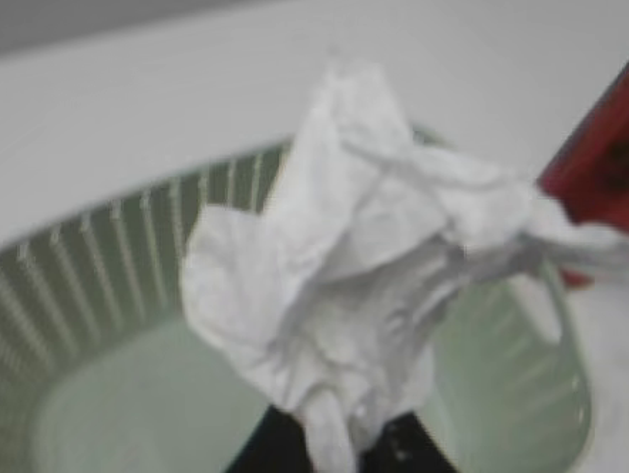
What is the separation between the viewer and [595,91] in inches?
16.82

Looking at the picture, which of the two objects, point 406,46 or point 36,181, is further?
point 406,46

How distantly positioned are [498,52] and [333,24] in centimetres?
10.3

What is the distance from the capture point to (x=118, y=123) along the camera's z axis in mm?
368

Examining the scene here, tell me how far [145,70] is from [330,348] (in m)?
0.32

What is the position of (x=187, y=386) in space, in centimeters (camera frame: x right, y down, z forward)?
(-5.4, 6.4, 29.9)

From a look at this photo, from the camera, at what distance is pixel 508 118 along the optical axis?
408mm

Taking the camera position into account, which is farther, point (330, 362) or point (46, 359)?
point (46, 359)

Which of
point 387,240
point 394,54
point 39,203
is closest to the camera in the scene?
point 387,240

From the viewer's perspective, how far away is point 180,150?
0.37 meters

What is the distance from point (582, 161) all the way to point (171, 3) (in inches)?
9.65

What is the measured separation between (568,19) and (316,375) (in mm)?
421

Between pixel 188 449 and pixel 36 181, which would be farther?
pixel 36 181

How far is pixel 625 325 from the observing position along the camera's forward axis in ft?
1.17

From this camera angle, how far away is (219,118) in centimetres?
37.9

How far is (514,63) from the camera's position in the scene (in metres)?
0.43

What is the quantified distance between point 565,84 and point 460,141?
0.281 feet

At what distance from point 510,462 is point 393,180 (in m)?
0.21

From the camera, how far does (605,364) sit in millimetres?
345

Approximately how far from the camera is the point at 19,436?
0.26 m

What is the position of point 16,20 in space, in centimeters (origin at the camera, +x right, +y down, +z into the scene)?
(-16.0, -11.6, 38.2)

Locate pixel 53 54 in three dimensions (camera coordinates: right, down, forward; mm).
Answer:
(-139, -97, 378)

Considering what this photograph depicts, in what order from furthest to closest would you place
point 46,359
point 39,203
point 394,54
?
point 394,54 > point 39,203 > point 46,359
